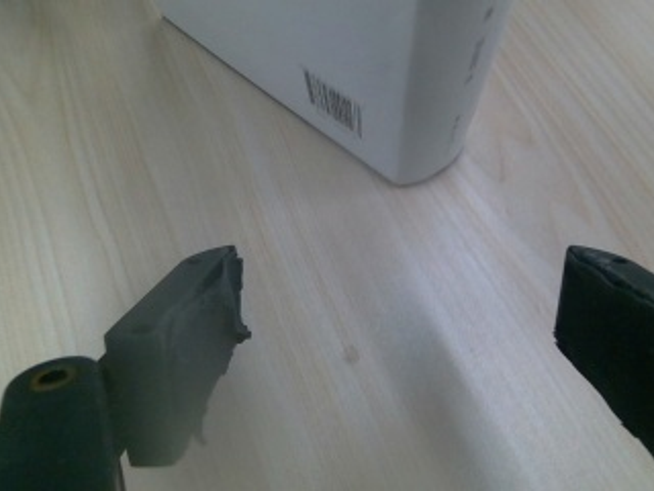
[request] Which of the barcode near <334, 103> and point <80, 109> is at the greater distance from the camera?
[reply] Point <80, 109> is the farther one.
[request] From where the camera is, is point <364, 418> the more distant one compared to point <154, 70>? (yes/no)
[reply] no
[request] Not the pixel distance, the real one: how far is point <364, 418> from the barcode near <334, 103>?
[reply] Close to 4.5 inches.
[request] Report the depth difference of point <528, 78> with respect to point <201, 258>.
[reply] Around 4.1 inches, I think.
